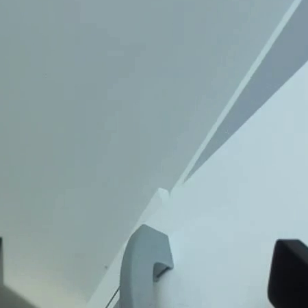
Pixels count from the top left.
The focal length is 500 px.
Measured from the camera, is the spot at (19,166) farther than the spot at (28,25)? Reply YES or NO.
YES

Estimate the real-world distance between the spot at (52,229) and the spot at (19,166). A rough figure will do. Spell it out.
eight centimetres

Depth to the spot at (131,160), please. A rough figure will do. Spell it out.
forty-eight centimetres

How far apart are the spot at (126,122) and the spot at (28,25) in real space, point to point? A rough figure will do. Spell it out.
twelve centimetres

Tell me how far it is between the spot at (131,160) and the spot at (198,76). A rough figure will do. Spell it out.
ten centimetres

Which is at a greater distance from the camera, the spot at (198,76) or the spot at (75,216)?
the spot at (75,216)

